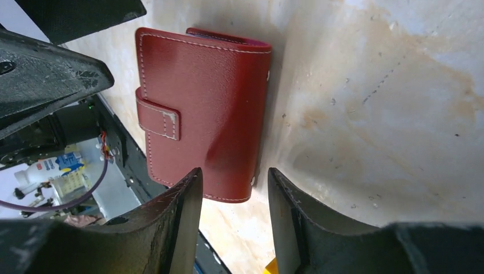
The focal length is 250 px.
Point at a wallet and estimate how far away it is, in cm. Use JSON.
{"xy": [204, 68], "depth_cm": 12.6}
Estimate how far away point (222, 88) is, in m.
0.128
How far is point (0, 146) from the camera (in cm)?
31.9
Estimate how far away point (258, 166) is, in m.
0.173
